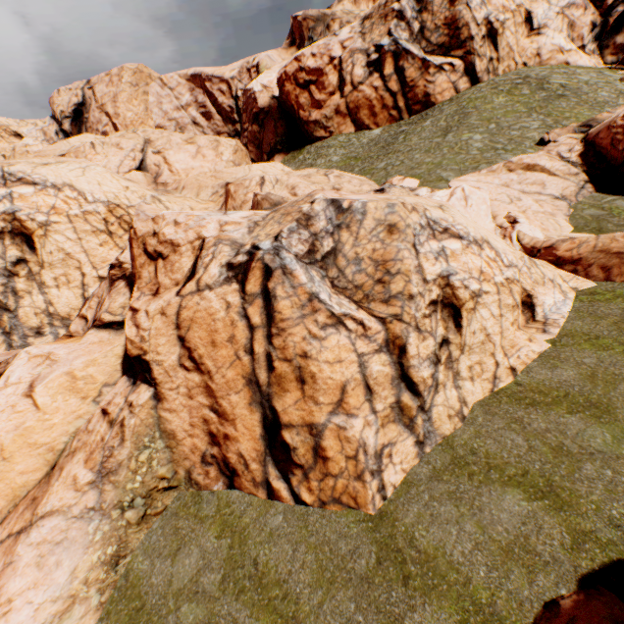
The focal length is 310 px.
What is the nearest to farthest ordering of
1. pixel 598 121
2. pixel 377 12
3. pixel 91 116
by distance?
pixel 598 121 → pixel 377 12 → pixel 91 116

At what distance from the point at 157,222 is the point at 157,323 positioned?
434 cm

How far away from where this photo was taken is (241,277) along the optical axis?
10.2m

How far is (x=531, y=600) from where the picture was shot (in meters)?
6.22

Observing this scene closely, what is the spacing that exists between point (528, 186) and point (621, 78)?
98.0ft

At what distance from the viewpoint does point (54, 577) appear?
8.72m

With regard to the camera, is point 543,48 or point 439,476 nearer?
point 439,476

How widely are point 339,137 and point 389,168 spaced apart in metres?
17.1

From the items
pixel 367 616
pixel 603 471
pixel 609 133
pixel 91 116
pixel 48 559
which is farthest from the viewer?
pixel 91 116

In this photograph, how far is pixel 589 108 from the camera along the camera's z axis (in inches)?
1160

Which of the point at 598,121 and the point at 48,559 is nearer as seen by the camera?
the point at 48,559

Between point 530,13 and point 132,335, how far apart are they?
63.1m

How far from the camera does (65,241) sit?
21.3m

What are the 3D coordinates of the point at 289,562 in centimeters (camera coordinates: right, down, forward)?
(-58, 664, 831)

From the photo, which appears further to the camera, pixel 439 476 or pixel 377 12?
pixel 377 12

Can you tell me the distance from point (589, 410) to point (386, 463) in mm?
5918

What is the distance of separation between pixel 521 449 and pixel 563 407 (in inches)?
77.5

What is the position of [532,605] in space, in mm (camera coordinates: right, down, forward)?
(4325, 5771, 6161)

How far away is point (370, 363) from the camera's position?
9226 mm

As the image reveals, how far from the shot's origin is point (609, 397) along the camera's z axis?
8.99 metres

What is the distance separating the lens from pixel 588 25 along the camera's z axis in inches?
1731

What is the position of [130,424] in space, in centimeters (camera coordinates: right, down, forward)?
(-607, 377, 1052)

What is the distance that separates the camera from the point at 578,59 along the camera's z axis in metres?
43.2
